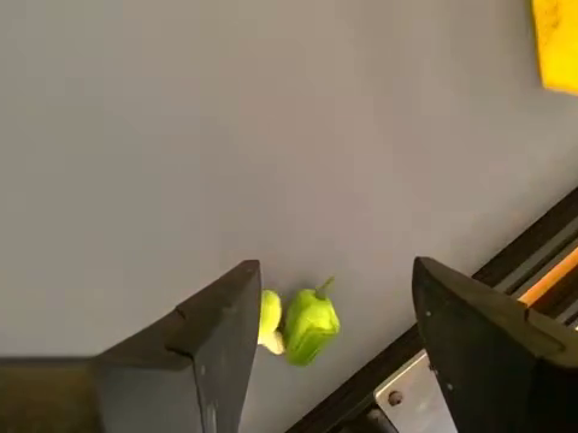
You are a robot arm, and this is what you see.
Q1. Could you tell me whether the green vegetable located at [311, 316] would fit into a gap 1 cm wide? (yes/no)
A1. No

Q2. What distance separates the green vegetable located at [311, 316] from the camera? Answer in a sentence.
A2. Seen from the camera, the green vegetable located at [311, 316] lies at a depth of 19.0 cm.

